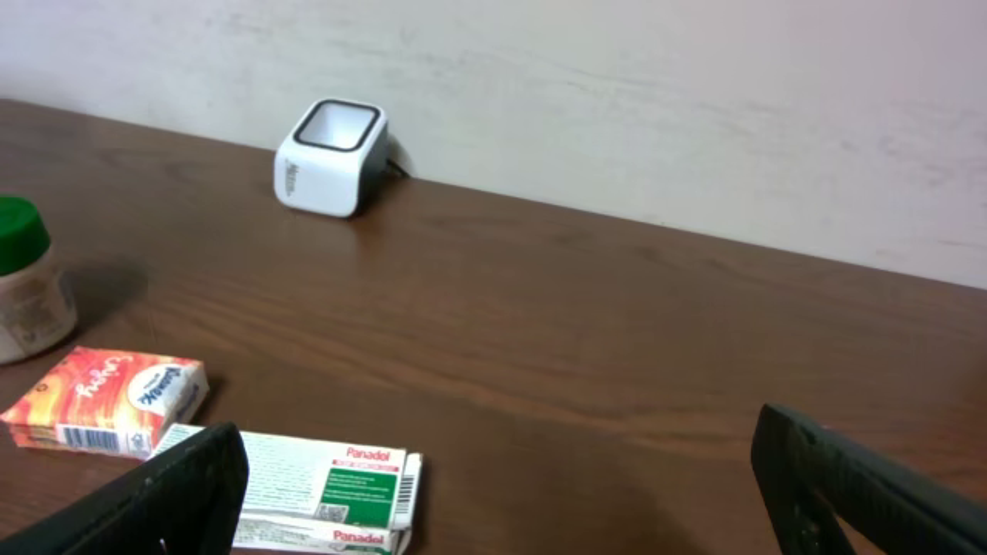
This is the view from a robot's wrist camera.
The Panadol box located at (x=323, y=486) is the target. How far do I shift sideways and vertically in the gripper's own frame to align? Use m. left: 0.079 metres, down: 0.118 metres
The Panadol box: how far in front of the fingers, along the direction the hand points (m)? approximately 0.101 metres
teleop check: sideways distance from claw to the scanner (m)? left: 0.151 metres
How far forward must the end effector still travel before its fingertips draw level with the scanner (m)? approximately 0.394 metres
